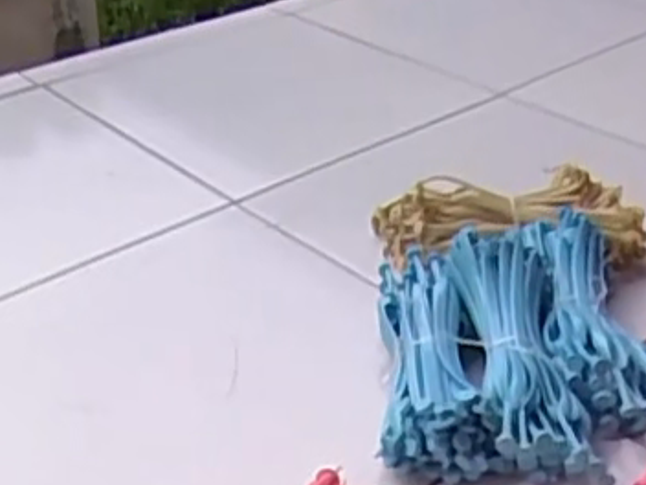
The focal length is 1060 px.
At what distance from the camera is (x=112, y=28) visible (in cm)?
200.2

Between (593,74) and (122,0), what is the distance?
3.456ft

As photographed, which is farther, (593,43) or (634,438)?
(593,43)

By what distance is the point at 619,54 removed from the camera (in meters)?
1.320

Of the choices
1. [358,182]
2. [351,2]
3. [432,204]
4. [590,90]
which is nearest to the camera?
[432,204]

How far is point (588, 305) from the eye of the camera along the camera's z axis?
785mm

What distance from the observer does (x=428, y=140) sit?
1.139 m

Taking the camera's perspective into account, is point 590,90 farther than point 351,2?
No

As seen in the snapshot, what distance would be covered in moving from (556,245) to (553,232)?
1.4 centimetres

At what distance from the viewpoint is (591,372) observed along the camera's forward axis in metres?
0.724

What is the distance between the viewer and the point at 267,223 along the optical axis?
3.176 ft

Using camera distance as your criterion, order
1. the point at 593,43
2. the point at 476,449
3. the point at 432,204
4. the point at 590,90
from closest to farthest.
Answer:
1. the point at 476,449
2. the point at 432,204
3. the point at 590,90
4. the point at 593,43

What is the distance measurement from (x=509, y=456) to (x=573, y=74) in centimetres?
68.6

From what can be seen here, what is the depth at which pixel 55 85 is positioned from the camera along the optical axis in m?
1.242

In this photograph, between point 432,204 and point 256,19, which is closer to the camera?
point 432,204

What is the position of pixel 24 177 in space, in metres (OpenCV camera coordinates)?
(-0.311, -0.068, 1.095)

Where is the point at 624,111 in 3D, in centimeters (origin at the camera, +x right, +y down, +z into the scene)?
(39.2, -17.1, 138.8)

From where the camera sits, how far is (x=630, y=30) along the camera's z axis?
6.150 ft

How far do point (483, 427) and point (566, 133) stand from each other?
2.192 feet

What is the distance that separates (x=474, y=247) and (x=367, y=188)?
337mm

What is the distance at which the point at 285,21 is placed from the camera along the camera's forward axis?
1.408 metres

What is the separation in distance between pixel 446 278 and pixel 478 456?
160mm

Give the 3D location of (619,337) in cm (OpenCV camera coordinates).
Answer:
(20.5, 6.5, 74.7)
